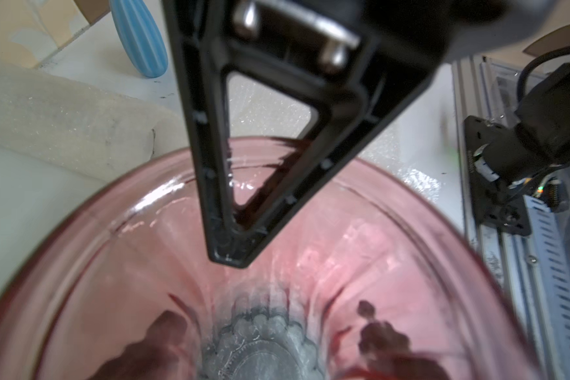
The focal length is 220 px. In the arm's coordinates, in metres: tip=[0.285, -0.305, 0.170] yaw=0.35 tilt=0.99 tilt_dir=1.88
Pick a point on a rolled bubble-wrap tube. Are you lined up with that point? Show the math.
Rolled bubble-wrap tube: at (44, 118)
Where the gripper would land if lowered straight down: (261, 323)
Gap right in the picture: about -0.236 m
Gap up in the picture: about 0.177 m
Picture right, in the arm's axes = (cos(yaw), sin(yaw)) = (cos(0.35), sin(0.35)) = (0.939, 0.343)
Picture up, in the arm's axes = (-sin(yaw), cos(yaw)) = (-0.343, 0.939)
Move = gap right * picture right + gap up * picture up = -0.236 * (0.939, 0.343) + 0.177 * (-0.343, 0.939) = (-0.282, 0.085) m
New position = tip + move = (0.285, -0.305) + (-0.282, 0.085) = (0.003, -0.220) m
Distance to move = sqrt((-0.282)^2 + 0.085^2) = 0.295 m
Lined up (within 0.02 m)? 0.295 >= 0.02, so no
